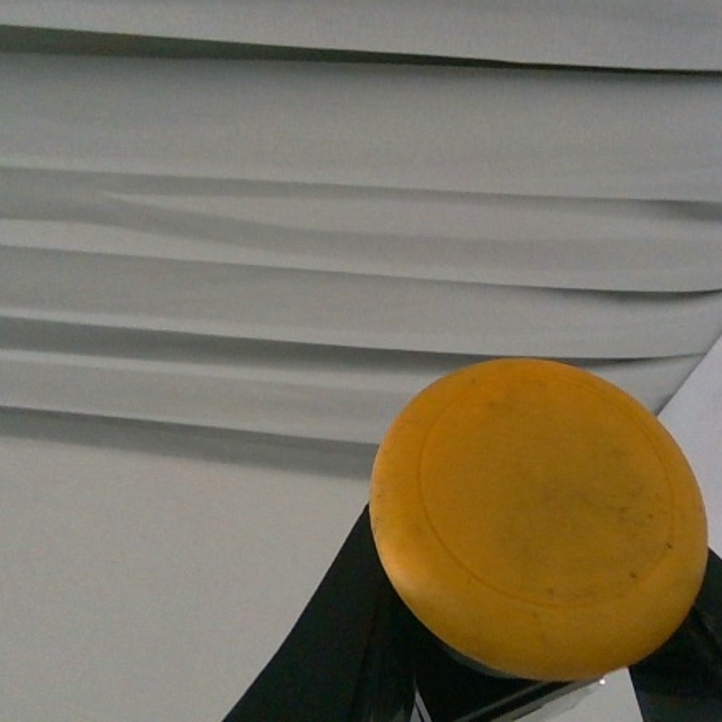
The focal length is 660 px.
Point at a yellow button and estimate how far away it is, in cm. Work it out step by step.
Pixel: (540, 527)
Endpoints: (371, 519), (704, 519)
Size in the image = 704 - 371 = 333 px
Real size ≈ 3.5 cm
Depth = focal length * real size / size in the image = 660 * 3.5 / 333 = 6.9 cm
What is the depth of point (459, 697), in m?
0.08
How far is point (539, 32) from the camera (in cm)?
33.7
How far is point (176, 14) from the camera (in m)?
0.33
